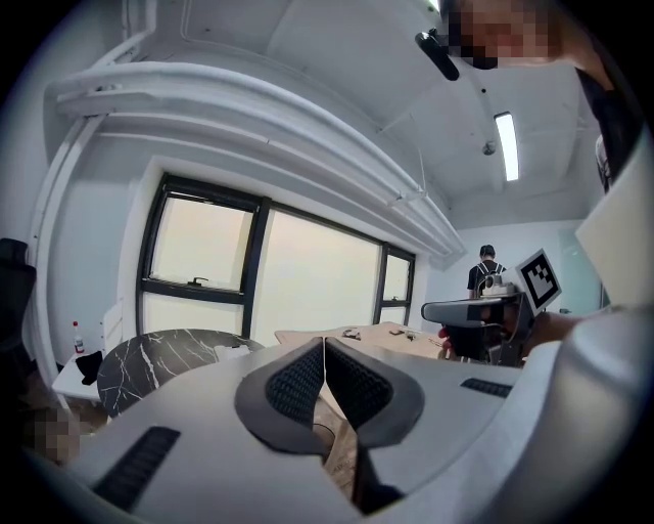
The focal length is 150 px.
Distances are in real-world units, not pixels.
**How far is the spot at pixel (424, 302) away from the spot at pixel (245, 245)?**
around 2.67 m

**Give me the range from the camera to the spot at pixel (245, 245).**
around 1.25 m

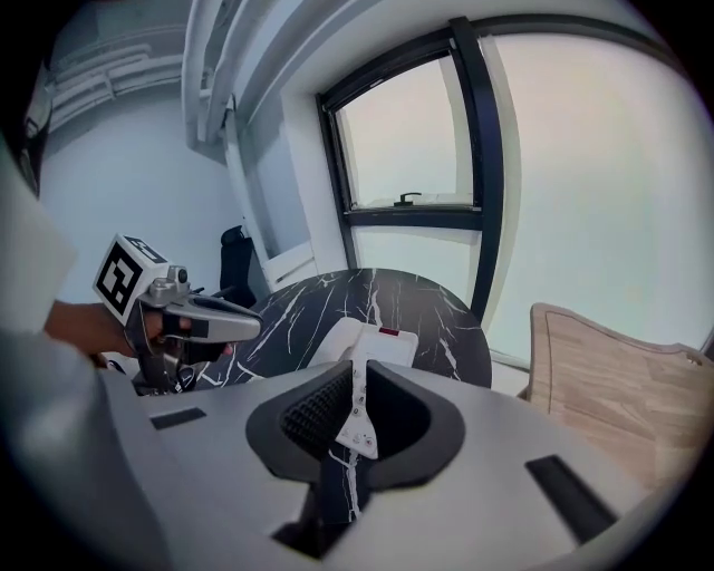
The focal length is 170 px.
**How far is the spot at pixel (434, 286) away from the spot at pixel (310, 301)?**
around 0.43 m

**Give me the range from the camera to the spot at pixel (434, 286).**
around 0.54 m

